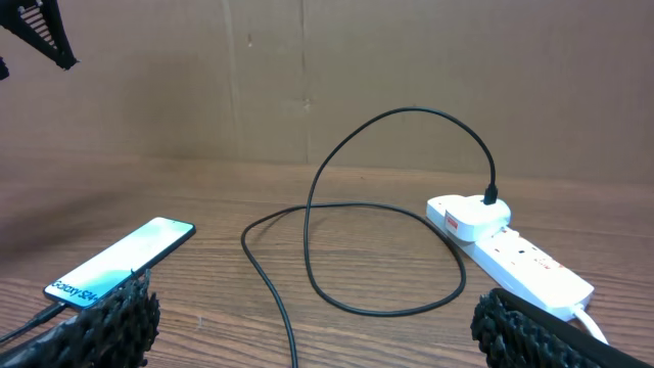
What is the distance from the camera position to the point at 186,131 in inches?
26.96

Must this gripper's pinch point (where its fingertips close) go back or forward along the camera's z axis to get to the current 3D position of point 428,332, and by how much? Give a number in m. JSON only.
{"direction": "forward", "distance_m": 0.202}

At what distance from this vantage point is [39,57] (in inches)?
26.98

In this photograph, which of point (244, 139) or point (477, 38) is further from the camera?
point (244, 139)

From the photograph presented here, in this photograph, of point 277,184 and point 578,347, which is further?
point 277,184

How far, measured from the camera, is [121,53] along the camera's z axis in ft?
2.117

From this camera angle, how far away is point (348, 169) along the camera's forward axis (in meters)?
0.628

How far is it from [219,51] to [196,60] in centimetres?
5.1

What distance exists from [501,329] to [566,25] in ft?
1.879

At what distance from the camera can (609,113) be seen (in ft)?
1.698

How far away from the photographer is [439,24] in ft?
1.697

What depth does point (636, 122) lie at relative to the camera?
0.515 metres

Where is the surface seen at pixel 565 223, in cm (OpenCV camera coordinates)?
(32.7, 5.5, 44.5)

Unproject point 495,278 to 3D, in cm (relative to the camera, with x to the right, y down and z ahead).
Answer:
(18.2, 10.2, 35.1)

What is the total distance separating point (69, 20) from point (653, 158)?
3.503 feet

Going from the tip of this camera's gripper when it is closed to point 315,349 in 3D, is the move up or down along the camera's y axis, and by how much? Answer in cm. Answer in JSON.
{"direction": "down", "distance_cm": 10.9}

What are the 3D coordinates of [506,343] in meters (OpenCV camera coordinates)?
(0.047, 0.041, 0.084)

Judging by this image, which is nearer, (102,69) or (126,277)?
(126,277)

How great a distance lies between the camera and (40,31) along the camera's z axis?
13.49 inches

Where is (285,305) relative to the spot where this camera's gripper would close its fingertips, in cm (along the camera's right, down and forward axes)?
(-3.8, 8.8, 23.7)

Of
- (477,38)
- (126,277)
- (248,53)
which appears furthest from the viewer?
(248,53)

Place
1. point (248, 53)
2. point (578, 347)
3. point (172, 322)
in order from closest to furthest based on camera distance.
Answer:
point (578, 347), point (172, 322), point (248, 53)

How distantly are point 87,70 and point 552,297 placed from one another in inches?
33.73

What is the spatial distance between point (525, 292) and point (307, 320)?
210 mm

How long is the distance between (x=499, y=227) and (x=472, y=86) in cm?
27.3

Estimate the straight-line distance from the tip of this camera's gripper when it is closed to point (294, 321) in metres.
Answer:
0.240

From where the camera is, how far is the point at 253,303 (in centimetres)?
33.6
